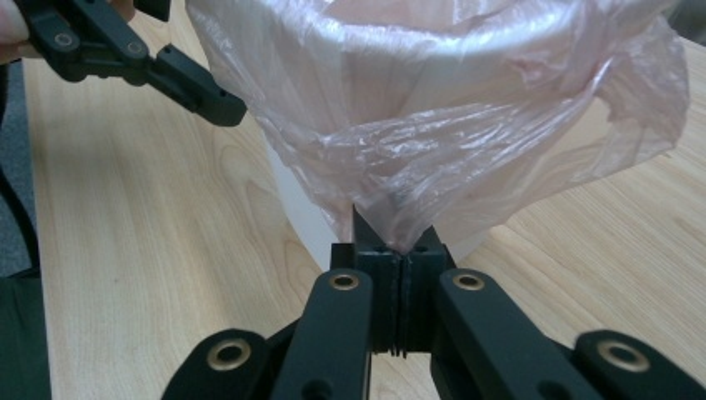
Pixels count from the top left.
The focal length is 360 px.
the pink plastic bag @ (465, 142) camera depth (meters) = 0.091
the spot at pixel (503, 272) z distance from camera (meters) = 0.212
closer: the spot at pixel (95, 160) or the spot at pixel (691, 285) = spot at pixel (691, 285)
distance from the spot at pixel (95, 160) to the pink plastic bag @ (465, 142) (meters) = 0.278
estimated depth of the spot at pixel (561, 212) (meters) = 0.239
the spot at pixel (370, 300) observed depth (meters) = 0.067
